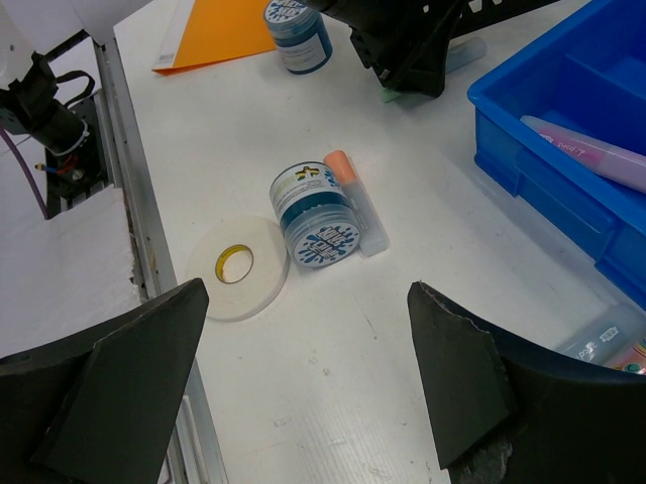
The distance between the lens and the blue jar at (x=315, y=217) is 31 centimeters.
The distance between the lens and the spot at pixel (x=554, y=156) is 25 centimeters.
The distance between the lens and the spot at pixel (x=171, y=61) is 59 centimeters.
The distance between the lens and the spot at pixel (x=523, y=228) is 32 centimeters.
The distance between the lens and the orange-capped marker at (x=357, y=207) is 36 centimeters.
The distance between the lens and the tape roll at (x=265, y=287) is 36 centimeters.
